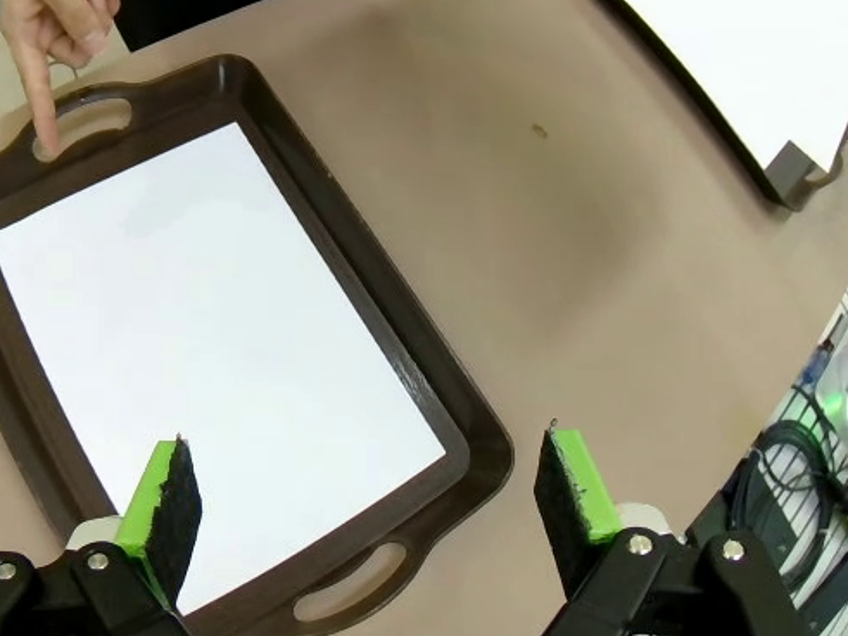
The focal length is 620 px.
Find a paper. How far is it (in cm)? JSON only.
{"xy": [182, 303], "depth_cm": 42.3}
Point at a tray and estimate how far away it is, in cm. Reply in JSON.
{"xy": [185, 104], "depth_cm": 47.7}
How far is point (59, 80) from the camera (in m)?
1.335
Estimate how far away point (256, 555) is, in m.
0.372
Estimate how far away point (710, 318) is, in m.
0.518
